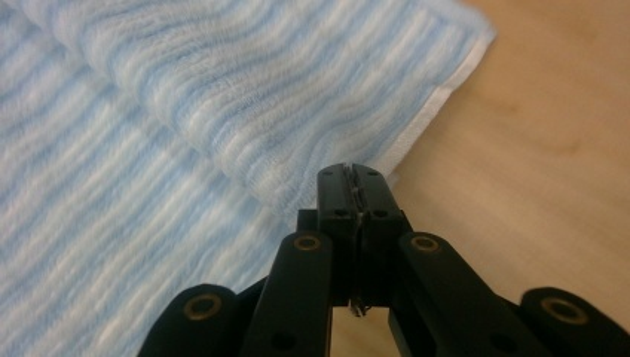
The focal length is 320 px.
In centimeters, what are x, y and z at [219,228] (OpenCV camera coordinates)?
(-4.1, 2.1, 14.1)

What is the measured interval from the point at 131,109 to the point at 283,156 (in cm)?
8.9

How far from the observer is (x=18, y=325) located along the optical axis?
0.462 feet

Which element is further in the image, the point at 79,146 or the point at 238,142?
the point at 79,146

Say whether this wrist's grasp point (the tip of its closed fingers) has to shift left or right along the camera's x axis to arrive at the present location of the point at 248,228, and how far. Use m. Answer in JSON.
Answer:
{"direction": "left", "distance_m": 0.037}

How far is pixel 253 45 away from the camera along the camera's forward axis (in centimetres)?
16.2

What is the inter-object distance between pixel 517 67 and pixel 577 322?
152 mm

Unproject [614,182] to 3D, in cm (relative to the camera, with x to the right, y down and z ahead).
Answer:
(14.4, 0.1, 15.3)

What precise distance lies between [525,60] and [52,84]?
0.804ft

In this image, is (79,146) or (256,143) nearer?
(256,143)

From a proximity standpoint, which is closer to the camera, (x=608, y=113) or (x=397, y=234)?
(x=397, y=234)

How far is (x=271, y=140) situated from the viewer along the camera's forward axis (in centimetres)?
13.3

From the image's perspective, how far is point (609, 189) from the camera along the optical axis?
0.500ft

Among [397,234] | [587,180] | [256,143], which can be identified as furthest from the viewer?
[587,180]

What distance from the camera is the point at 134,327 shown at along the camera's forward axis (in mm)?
140

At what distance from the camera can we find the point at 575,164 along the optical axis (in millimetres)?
155

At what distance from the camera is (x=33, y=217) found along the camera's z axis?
0.494ft

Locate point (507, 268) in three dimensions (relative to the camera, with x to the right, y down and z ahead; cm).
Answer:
(8.8, 4.0, 14.5)

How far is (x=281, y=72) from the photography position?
15.9cm

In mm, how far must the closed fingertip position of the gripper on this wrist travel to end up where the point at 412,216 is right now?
54

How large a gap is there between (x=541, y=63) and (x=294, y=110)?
0.432ft

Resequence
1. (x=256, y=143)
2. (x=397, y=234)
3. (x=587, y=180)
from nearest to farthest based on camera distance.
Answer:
(x=397, y=234)
(x=256, y=143)
(x=587, y=180)

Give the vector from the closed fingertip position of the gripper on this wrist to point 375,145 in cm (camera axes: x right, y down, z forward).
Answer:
(1.9, -2.4, 3.4)

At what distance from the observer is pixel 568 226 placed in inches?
5.86

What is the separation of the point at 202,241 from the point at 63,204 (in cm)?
7.4

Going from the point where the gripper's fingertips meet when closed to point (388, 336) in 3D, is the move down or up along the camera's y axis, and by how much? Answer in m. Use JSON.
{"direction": "down", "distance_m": 0.060}

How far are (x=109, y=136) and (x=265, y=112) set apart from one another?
83mm
